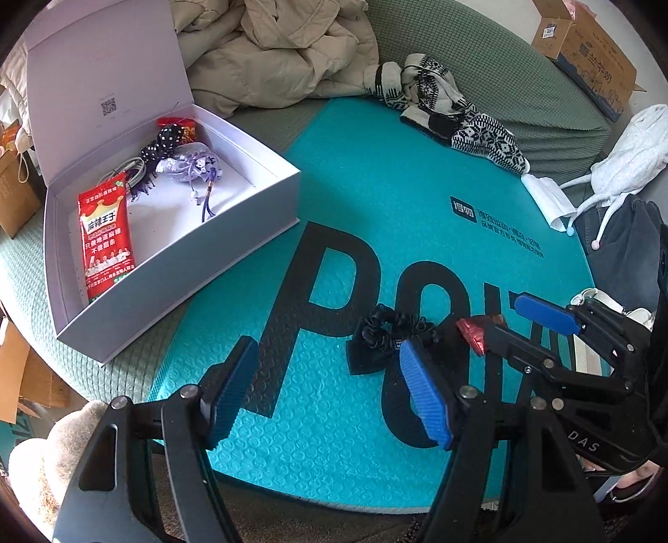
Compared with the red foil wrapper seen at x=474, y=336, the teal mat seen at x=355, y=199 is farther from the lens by 4in.
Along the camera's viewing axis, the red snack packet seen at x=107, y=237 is 7in out.
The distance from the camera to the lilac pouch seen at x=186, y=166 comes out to 10in.
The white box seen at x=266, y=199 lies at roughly 9in from the camera.
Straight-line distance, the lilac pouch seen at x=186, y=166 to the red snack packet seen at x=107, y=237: 5in.
